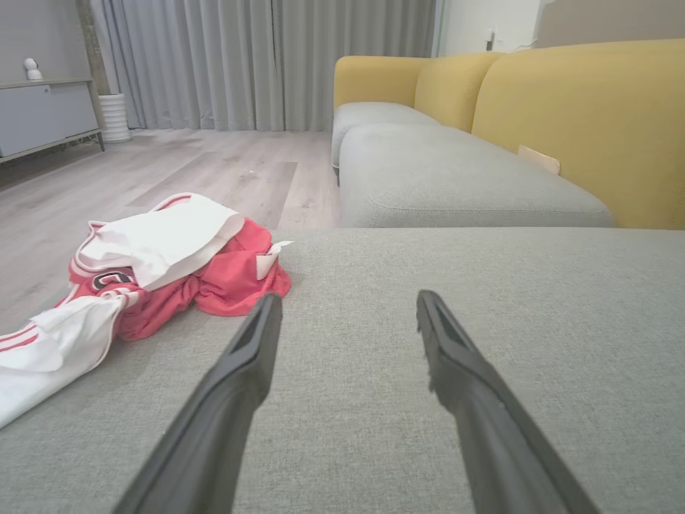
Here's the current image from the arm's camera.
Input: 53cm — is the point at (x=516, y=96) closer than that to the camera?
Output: No.
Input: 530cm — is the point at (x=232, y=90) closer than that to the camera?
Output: Yes.
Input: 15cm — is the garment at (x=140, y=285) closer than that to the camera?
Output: No.
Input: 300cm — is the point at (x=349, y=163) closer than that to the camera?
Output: Yes.
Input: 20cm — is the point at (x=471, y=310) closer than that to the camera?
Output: No.
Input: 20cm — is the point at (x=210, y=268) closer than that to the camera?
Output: No.
